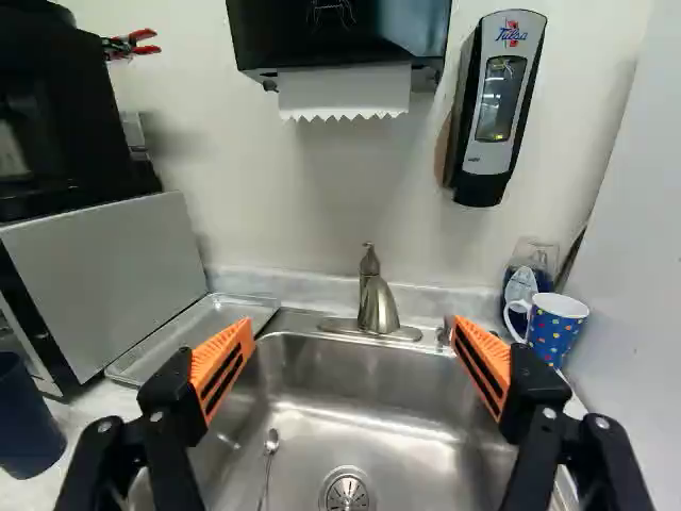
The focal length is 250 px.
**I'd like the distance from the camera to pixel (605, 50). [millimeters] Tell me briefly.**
It's about 405 mm away.

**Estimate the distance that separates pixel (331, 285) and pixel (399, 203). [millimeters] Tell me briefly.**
~283 mm

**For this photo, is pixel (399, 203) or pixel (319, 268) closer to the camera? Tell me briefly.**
That's pixel (399, 203).

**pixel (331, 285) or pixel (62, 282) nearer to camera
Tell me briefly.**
Pixel (62, 282), it seems.

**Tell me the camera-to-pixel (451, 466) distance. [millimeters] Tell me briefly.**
Pixel (451, 466) sits about 533 mm away.

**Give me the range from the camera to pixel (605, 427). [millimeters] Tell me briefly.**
96 mm from the camera.

